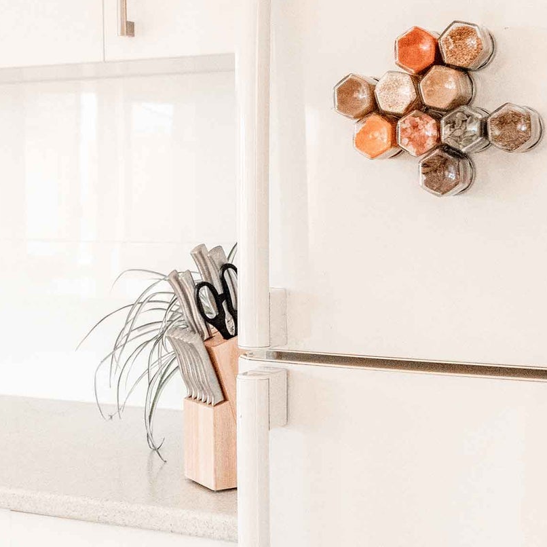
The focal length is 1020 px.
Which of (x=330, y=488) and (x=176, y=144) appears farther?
(x=176, y=144)

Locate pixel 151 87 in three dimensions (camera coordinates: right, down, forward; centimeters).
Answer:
(-23, -35, 190)

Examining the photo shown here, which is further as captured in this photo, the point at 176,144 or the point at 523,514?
the point at 176,144

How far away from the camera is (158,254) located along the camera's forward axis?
75.8 inches

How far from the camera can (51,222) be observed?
2.01 meters

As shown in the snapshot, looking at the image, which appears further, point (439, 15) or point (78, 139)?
point (78, 139)

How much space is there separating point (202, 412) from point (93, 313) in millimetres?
613

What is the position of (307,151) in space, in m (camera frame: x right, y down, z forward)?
(0.04, -0.13, 1.10)

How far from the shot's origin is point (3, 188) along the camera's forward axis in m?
2.04

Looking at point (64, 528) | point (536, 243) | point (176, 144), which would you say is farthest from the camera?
point (176, 144)

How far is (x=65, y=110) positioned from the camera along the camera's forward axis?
197cm

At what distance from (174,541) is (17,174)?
949mm

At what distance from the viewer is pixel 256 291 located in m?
1.10

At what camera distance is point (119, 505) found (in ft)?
4.51

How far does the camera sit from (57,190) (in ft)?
6.54

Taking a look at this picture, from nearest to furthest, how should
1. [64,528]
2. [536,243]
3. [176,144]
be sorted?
[536,243] < [64,528] < [176,144]

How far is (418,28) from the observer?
3.36ft

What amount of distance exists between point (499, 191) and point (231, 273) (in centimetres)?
72

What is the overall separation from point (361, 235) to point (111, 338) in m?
1.00

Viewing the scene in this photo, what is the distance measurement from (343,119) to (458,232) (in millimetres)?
167

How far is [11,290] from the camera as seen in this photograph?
2059 mm

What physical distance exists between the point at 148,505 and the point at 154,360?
607 millimetres

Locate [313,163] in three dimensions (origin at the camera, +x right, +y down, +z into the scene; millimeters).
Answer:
(42, -117, 1095)
